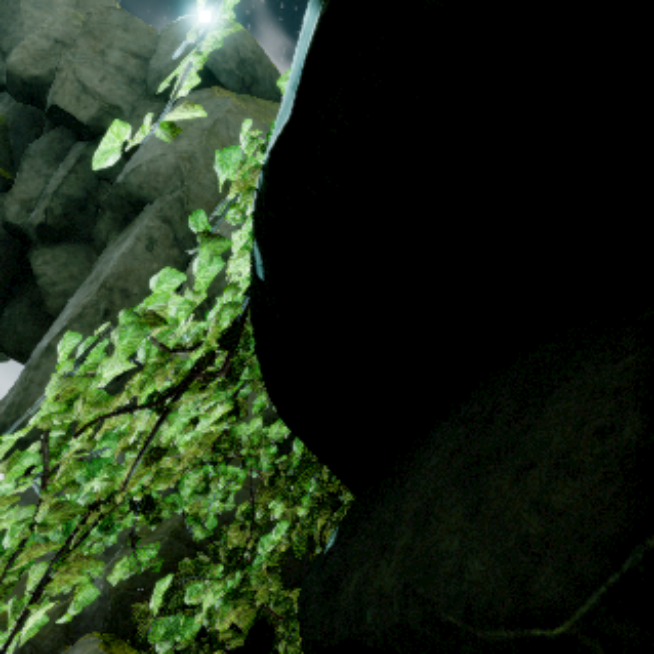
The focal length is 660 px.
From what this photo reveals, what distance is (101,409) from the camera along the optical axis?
269cm

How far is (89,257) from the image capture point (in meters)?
14.0

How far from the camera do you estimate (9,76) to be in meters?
16.1

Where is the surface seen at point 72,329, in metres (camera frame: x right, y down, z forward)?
(-3.78, 0.14, 10.72)

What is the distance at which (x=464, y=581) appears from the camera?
1.64 metres

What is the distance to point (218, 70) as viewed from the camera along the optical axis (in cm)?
1360

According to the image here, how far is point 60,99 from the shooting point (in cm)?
1497

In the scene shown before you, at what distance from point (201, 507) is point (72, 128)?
12.9m

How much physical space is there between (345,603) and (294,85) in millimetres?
1931

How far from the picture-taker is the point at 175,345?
125 inches

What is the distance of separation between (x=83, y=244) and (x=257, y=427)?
428 inches

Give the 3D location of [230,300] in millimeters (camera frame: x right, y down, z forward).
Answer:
(-415, -94, 3124)

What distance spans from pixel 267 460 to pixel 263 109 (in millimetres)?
10776

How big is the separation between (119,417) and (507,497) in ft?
5.89

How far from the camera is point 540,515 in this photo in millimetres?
1459

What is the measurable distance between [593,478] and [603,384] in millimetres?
291

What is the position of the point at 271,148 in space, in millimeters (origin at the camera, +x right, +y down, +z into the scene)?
(-161, -564, 2311)

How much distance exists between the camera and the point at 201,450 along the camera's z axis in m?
3.58
